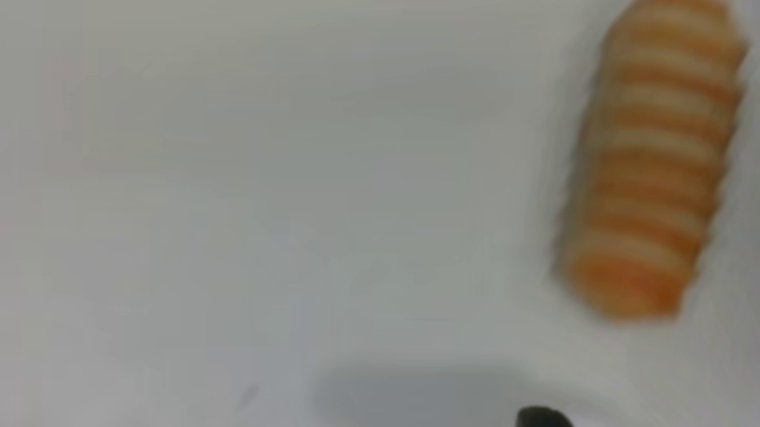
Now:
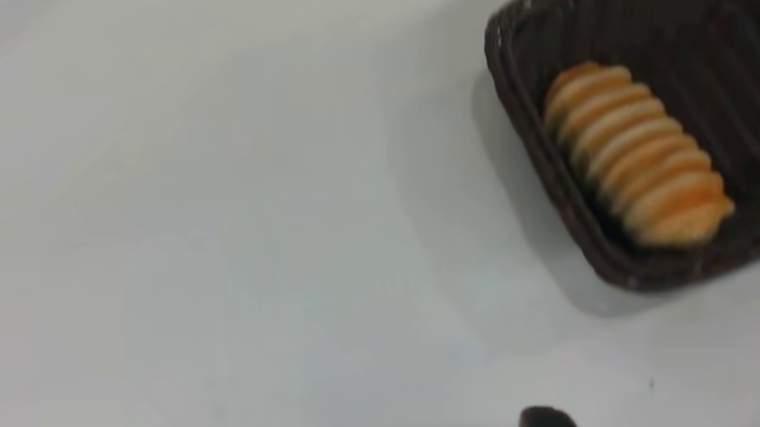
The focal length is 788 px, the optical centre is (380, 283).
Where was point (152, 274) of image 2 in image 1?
[243, 197]
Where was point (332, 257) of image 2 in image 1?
[497, 269]
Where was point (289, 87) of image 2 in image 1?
[524, 8]
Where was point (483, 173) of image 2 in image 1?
out of view
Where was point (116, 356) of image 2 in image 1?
[155, 290]
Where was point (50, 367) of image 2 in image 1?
[64, 269]
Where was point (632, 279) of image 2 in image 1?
out of view
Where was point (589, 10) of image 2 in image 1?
out of view
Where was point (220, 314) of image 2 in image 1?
[314, 287]
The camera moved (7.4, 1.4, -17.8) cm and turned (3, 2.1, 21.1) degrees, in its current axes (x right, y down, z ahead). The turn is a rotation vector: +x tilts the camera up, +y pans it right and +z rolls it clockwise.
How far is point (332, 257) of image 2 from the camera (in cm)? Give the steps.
Same point in image 1: (497, 269)
Lens distortion: small
Corrected for the turn = (497, 269) rotated by (-3, -2.1, -21.1) degrees = (463, 274)
Disparity in x = 463 − 332 = 131 px
Pixels from centre = 463 − 380 = 83 px
Depth = (focal length × move right − pixels from centre × move ahead) ÷ disparity = (788 × 7.4 − 83 × (-17.8)) ÷ 131 = (5831.2 − (-1477.4)) ÷ 131 = 7308.6 ÷ 131 = 55.8 cm
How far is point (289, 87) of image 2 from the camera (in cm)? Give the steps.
Same point in image 1: (524, 8)
Lens distortion: small
Corrected for the turn = (524, 8) rotated by (-3, -2.1, -21.1) degrees = (394, 26)
Disparity in x = 394 − 289 = 105 px
Pixels from centre = 394 − 380 = 14 px
Depth = (focal length × move right − pixels from centre × move ahead) ÷ disparity = (788 × 7.4 − 14 × (-17.8)) ÷ 105 = (5831.2 − (-249.2)) ÷ 105 = 6080.4 ÷ 105 = 57.9 cm
